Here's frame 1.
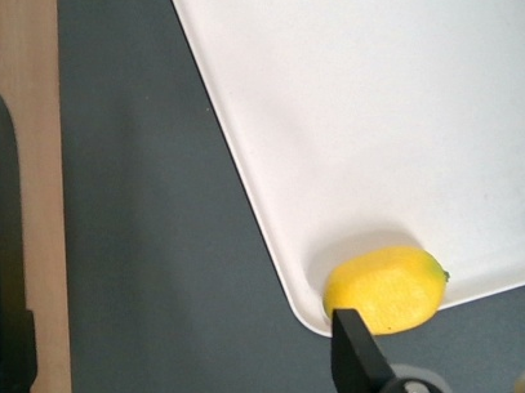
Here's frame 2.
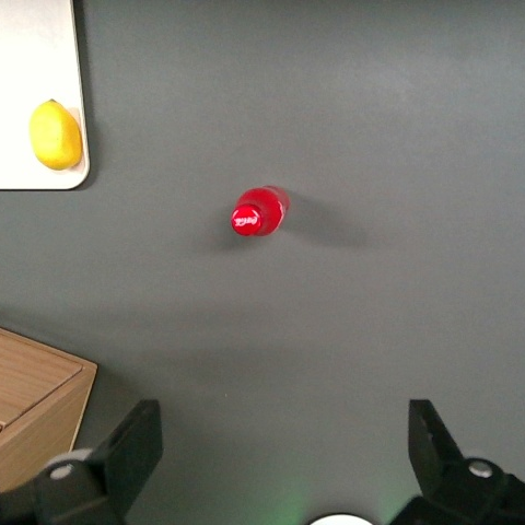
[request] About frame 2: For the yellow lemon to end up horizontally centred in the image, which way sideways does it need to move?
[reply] right
